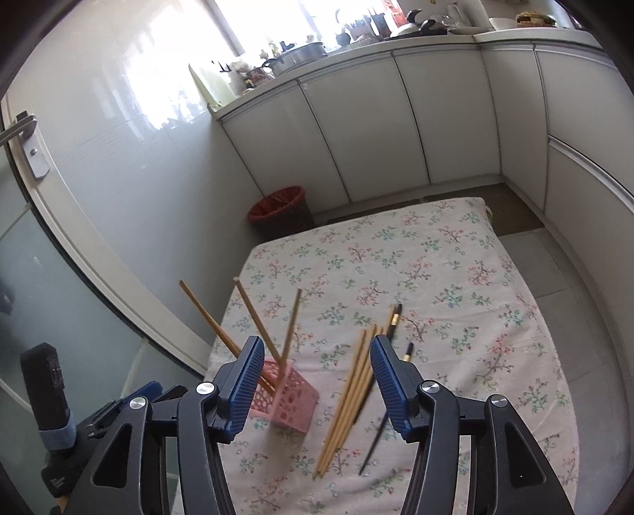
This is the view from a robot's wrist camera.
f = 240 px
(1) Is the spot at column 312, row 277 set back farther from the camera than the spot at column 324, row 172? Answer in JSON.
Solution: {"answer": false}
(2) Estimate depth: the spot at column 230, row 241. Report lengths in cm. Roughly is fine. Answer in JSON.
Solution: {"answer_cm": 88}
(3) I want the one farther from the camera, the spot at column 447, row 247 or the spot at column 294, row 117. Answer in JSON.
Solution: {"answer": "spot at column 294, row 117"}
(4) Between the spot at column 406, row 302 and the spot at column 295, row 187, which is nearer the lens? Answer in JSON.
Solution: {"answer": "spot at column 406, row 302"}
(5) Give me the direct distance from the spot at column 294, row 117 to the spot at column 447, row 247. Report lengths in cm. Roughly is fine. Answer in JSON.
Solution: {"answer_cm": 83}
